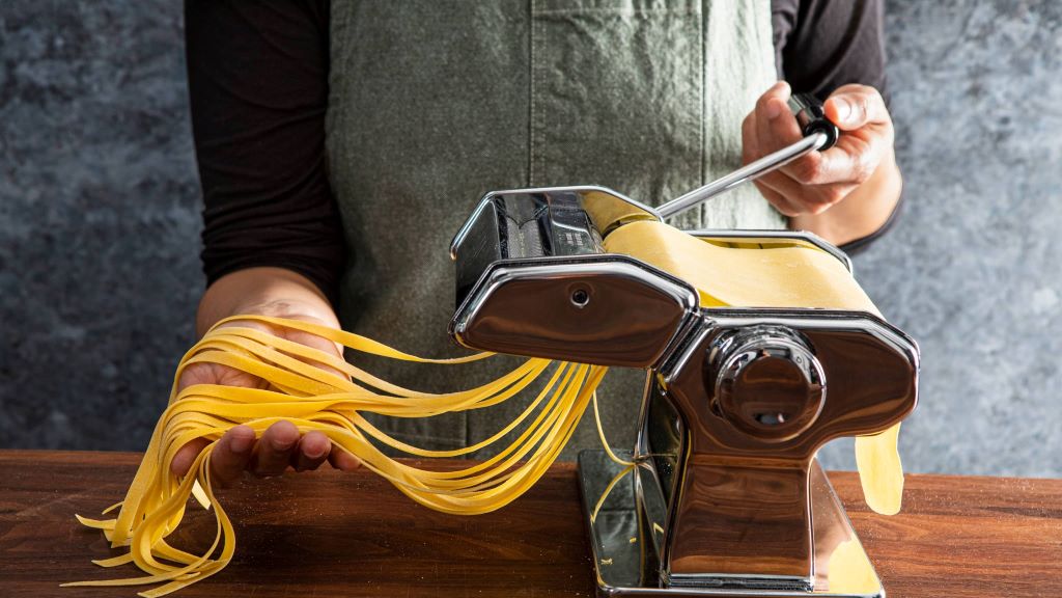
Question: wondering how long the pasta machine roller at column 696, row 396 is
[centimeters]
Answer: 23.0 cm

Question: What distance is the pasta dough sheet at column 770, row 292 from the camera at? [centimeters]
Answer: 61.9 cm

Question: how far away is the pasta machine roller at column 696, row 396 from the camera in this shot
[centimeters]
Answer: 60.9 cm

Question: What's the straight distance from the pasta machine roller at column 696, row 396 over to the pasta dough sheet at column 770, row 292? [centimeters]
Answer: 5.5 cm

